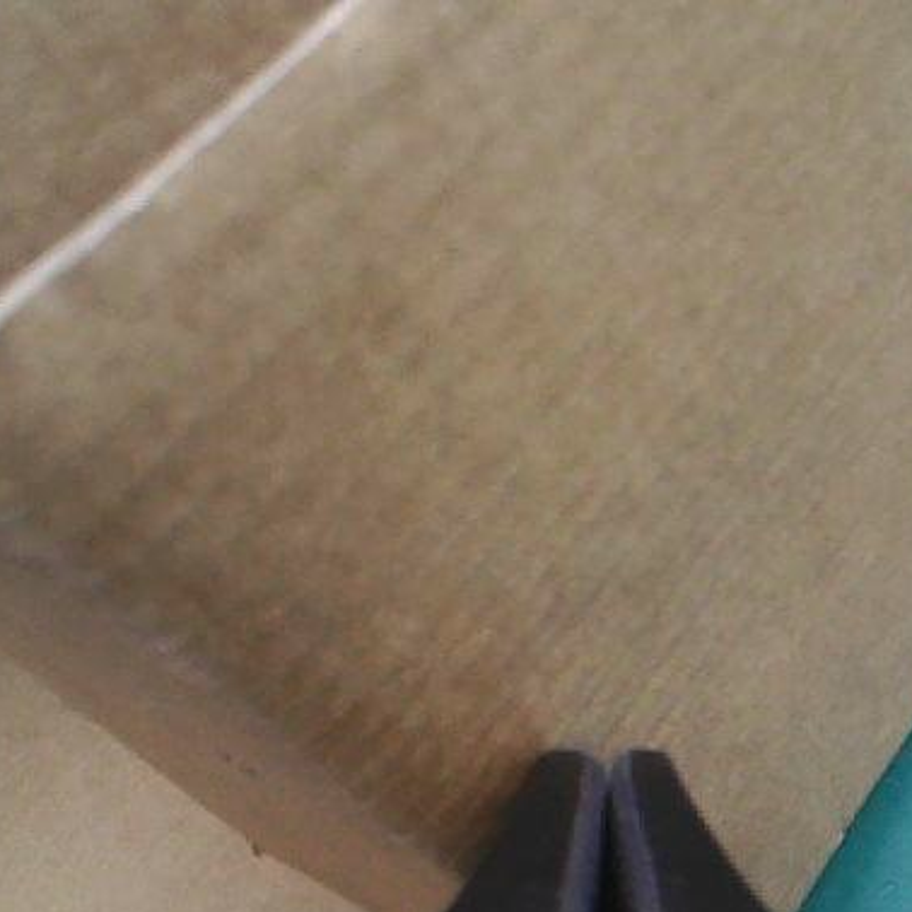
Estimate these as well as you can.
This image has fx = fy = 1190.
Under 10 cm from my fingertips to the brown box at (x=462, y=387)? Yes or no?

yes

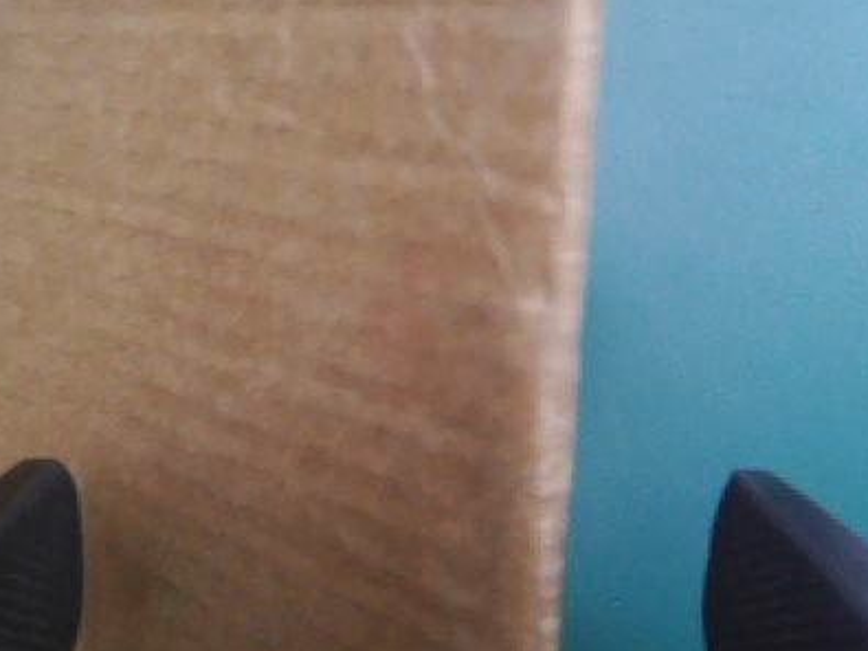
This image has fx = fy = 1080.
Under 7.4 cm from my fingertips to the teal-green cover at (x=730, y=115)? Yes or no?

no

